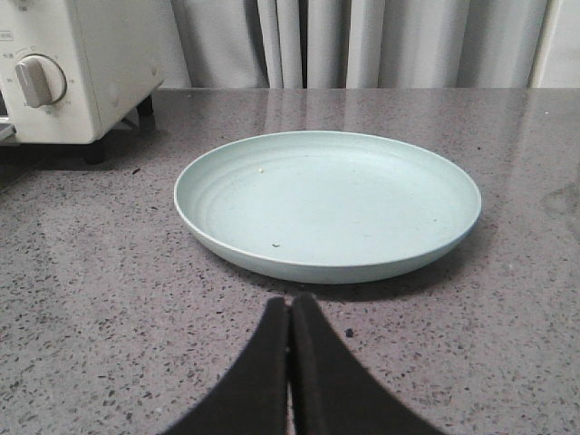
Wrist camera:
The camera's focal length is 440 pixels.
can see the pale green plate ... YES
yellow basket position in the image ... no yellow basket in view
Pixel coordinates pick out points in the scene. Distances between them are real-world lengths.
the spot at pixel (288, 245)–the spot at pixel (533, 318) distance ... 0.137 m
